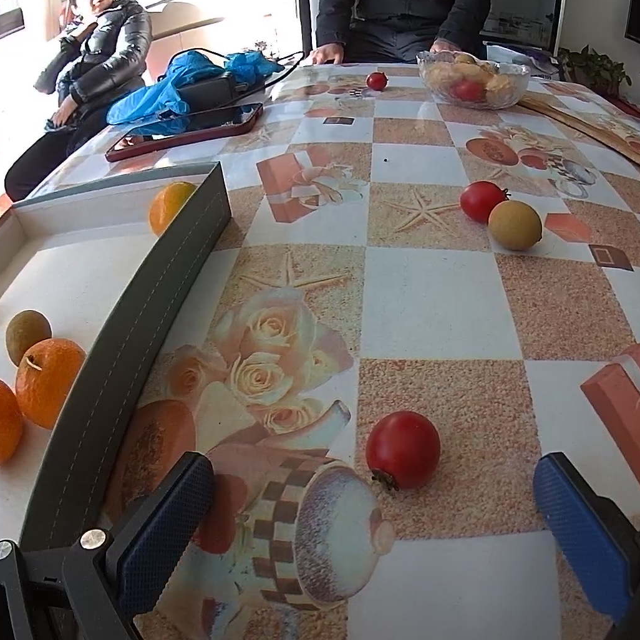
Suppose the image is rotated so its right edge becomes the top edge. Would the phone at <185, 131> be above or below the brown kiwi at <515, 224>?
Below
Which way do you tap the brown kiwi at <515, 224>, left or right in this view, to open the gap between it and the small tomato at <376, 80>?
Right
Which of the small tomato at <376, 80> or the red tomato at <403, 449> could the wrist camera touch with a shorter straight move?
The red tomato
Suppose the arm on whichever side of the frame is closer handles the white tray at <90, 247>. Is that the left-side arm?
Yes
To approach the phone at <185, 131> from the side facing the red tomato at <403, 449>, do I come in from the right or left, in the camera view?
Right
